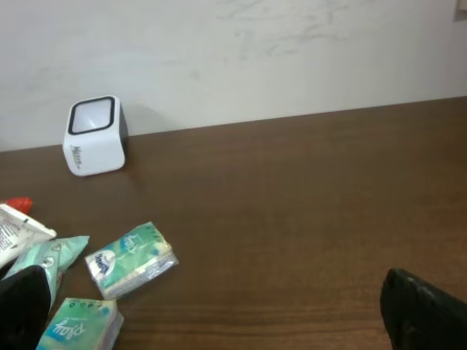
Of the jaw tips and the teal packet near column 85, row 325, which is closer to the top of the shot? the jaw tips
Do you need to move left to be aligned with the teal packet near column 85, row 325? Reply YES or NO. YES
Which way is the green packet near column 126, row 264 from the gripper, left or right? left
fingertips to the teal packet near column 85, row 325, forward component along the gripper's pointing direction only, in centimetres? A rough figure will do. 11
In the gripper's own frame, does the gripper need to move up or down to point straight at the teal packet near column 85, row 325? down
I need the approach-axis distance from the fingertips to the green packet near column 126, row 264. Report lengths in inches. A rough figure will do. 7
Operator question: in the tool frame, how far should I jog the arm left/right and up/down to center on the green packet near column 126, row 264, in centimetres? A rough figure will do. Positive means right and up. [-8, -15]
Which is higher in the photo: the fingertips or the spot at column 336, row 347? the fingertips
